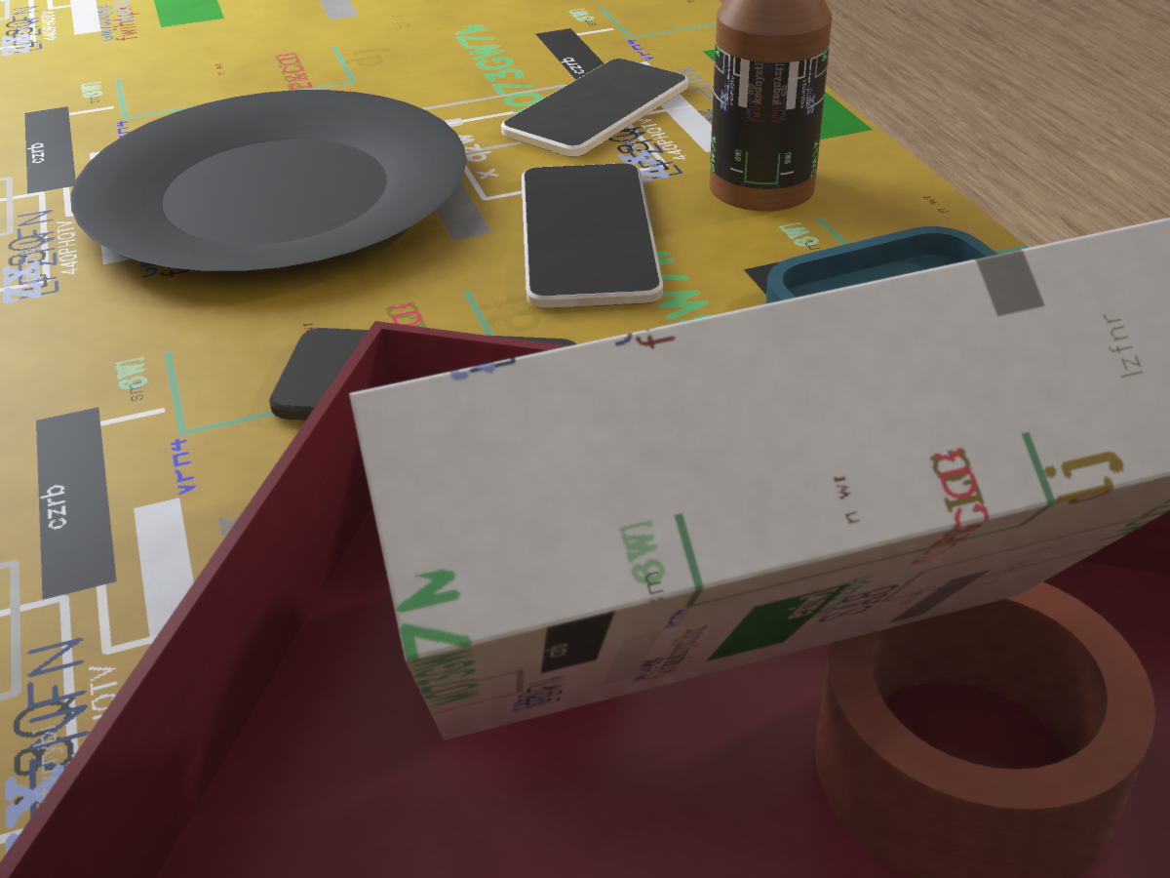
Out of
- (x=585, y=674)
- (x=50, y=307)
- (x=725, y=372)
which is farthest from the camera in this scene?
(x=50, y=307)

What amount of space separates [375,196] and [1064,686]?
515mm

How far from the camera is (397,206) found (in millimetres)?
773

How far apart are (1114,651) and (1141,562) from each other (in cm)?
10.9

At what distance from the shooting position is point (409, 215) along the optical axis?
2.481ft

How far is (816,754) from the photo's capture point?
45.9 centimetres

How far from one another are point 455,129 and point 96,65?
1.021ft

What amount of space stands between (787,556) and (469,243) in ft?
1.672

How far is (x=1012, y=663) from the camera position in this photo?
470 mm

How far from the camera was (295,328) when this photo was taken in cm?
69.1

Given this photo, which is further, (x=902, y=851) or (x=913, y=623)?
(x=913, y=623)

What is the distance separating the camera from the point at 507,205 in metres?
0.793

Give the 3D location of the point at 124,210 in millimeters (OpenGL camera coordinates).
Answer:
(-279, 139, -776)

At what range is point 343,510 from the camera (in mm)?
542

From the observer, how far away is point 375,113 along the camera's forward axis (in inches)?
34.27

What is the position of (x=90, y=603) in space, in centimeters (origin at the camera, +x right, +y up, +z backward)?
(-20.6, -6.8, -53.3)

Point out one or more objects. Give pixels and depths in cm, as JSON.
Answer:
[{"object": "phone", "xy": [588, 237], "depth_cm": 74.4}, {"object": "box", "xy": [768, 475], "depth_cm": 28.7}]

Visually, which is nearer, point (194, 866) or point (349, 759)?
point (194, 866)
